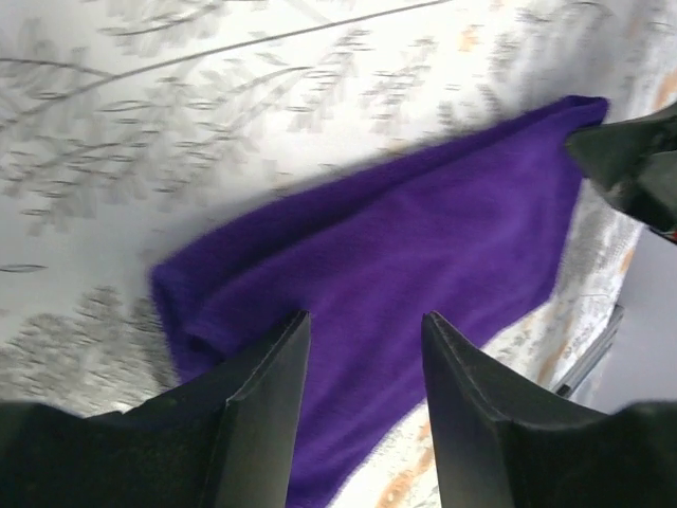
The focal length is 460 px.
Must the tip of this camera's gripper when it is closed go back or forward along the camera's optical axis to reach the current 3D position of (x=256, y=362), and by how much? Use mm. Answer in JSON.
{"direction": "back", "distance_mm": 51}

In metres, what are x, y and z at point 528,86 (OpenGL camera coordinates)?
(0.112, 0.099, -0.261)

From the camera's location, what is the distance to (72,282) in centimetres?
12.5

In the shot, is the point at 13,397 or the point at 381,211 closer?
the point at 13,397

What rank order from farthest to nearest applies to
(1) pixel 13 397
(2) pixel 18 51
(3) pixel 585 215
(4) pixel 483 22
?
1. (3) pixel 585 215
2. (4) pixel 483 22
3. (1) pixel 13 397
4. (2) pixel 18 51

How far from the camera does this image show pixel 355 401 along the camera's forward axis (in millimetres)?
215

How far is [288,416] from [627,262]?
0.710m

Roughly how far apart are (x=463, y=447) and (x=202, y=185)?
4.17 inches

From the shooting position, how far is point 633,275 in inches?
25.89

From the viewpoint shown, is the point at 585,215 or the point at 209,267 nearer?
the point at 209,267

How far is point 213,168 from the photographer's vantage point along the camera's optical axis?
0.142 m

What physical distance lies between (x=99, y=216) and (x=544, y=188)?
0.252 metres

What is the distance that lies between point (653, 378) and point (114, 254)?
81.7 centimetres

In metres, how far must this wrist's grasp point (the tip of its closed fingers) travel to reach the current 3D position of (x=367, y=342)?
0.064

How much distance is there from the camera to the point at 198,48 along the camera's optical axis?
0.413 ft

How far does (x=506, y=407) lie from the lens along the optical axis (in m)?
0.069

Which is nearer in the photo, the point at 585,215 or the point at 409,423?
the point at 409,423

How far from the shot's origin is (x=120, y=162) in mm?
123

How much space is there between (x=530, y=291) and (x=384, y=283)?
0.174 meters

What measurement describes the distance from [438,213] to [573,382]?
0.564m

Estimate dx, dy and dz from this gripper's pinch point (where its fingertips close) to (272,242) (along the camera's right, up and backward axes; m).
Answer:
(-0.031, 0.025, -0.012)

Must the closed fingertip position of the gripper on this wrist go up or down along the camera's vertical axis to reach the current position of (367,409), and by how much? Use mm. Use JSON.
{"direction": "down", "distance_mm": 55}

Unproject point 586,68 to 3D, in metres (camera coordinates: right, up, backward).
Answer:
(0.178, 0.133, -0.312)

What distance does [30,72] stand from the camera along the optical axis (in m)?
0.104

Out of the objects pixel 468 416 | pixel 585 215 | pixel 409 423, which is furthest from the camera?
pixel 585 215

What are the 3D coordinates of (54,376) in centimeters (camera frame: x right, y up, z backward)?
(-7.8, -3.4, -13.0)

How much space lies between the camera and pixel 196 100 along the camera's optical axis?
0.429 feet
